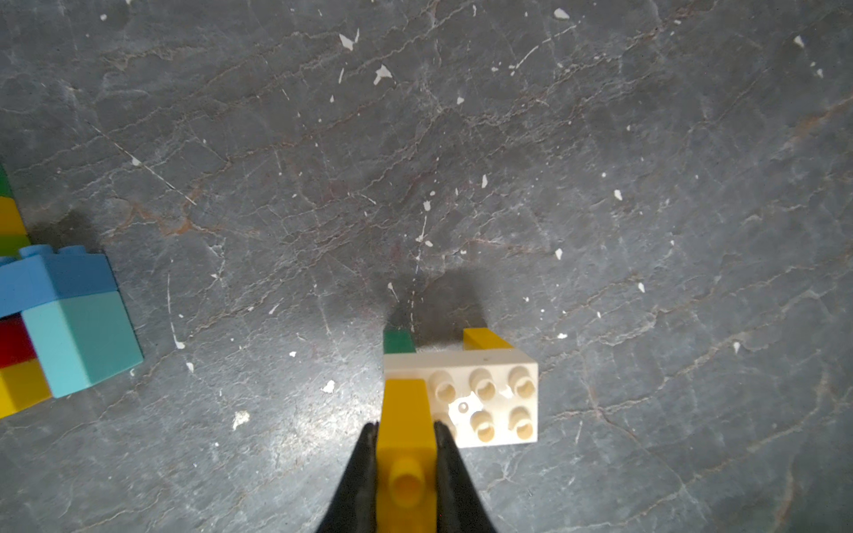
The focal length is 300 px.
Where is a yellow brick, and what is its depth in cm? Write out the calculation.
Pixel: (407, 450)
Edges: (376, 456), (436, 456)
Apparent size = 436 − 376 = 60 px
Physical size ≈ 1.5 cm
Distance from the camera = focal length × physical size ÷ apparent size = 300 × 1.5 ÷ 60 = 7.5 cm
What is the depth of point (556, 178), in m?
0.181
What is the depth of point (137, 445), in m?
0.163
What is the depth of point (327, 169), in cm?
16.6
